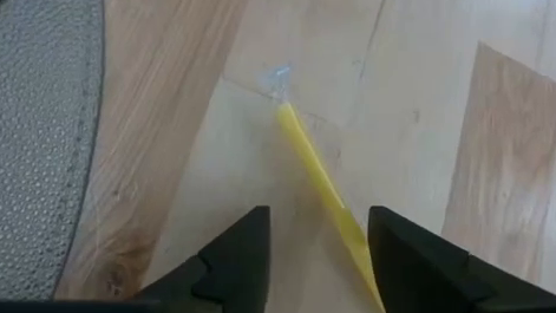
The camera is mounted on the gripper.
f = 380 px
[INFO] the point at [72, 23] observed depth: 121 millimetres.
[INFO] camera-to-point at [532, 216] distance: 161 millimetres.
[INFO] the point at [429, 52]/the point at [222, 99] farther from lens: The point at [429, 52].
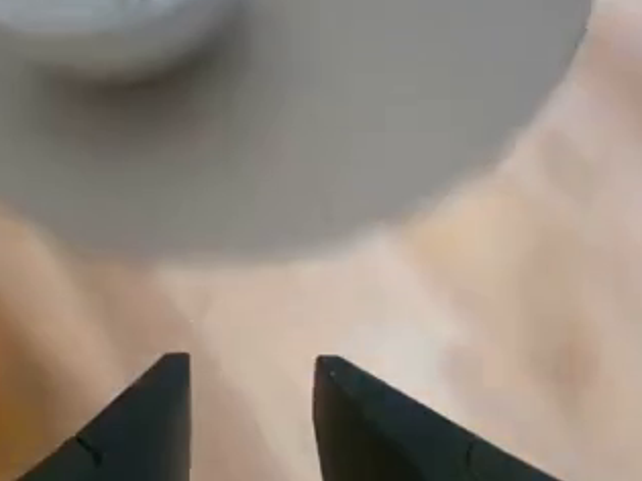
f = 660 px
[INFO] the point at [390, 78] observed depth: 329 millimetres.
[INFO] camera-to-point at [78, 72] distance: 280 millimetres.
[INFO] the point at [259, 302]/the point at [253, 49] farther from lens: The point at [253, 49].
